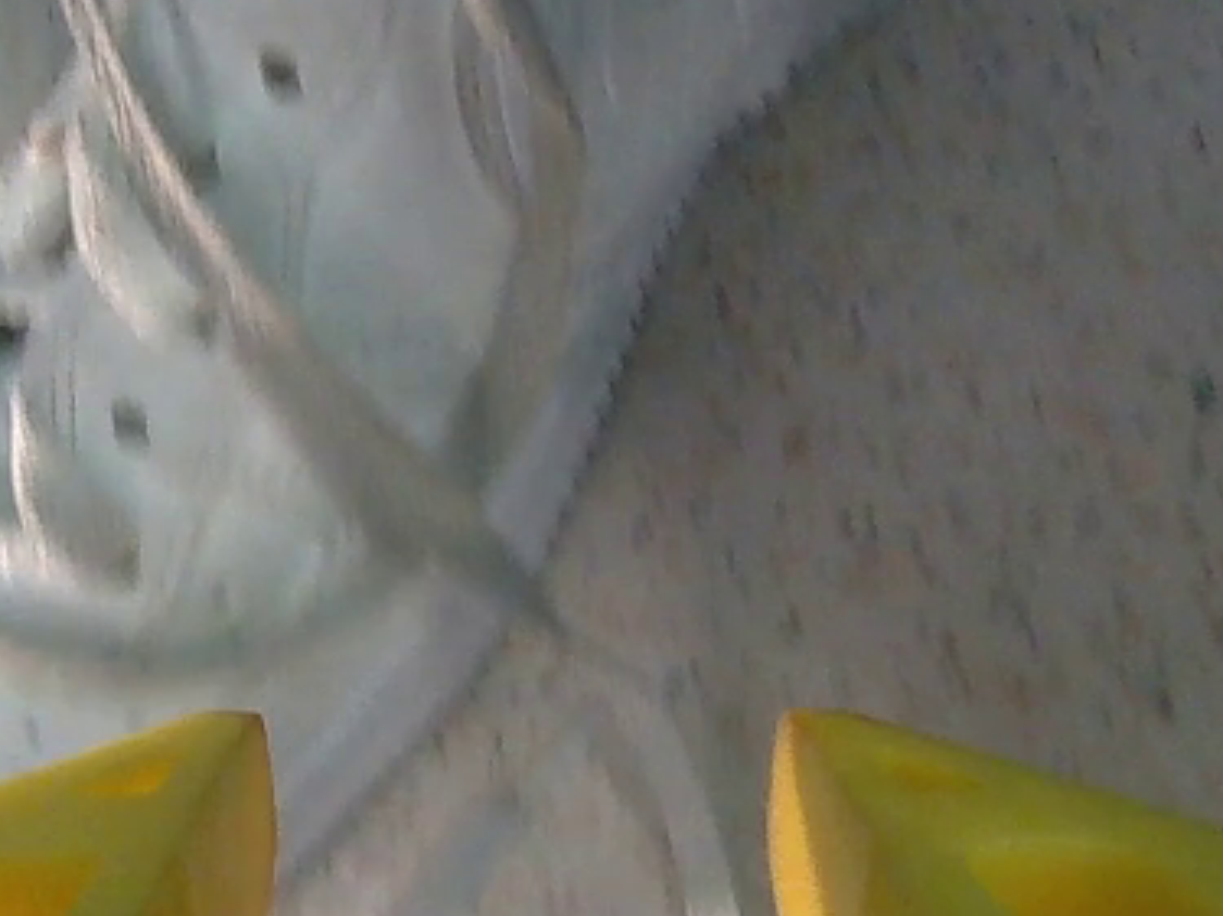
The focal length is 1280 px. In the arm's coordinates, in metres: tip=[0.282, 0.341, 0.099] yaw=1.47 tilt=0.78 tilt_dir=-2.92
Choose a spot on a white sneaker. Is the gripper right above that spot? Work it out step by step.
White sneaker: pixel (181, 435)
Where the gripper would land: (708, 719)
Offset right in the picture: about -0.040 m
Offset up in the picture: about 0.030 m
Picture right, in the arm's axes = (cos(yaw), sin(yaw)) = (cos(1.47), sin(1.47)) = (0.101, 0.995)
Picture up, in the arm's axes = (-sin(yaw), cos(yaw)) = (-0.995, 0.101)
Move = offset right * picture right + offset up * picture up = -0.040 * (0.101, 0.995) + 0.030 * (-0.995, 0.101) = (-0.034, -0.037) m
New position = tip + move = (0.282, 0.341) + (-0.034, -0.037) = (0.248, 0.304) m
Distance to move = sqrt((-0.034)^2 + (-0.037)^2) = 0.050 m
Lined up (within 0.02 m)? 0.050 >= 0.02, so no
